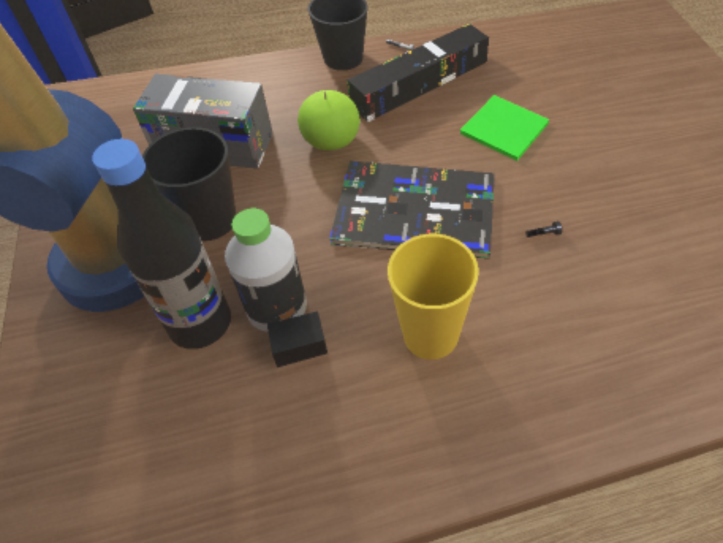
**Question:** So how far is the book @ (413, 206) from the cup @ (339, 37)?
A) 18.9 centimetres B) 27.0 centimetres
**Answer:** B

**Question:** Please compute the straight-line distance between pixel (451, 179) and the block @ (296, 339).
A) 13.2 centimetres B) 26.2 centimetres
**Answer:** B

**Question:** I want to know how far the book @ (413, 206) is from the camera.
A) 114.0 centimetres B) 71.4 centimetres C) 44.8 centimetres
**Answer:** B

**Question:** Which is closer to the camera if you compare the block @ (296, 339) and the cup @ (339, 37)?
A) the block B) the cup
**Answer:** A

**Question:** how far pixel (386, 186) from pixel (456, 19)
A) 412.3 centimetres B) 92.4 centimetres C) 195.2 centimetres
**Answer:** C

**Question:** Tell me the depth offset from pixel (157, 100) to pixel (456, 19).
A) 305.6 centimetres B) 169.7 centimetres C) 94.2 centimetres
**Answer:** B

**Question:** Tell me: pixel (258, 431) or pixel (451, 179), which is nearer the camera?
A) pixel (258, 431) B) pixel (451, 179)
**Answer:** A

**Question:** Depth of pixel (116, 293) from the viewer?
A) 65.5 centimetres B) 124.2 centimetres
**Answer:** A

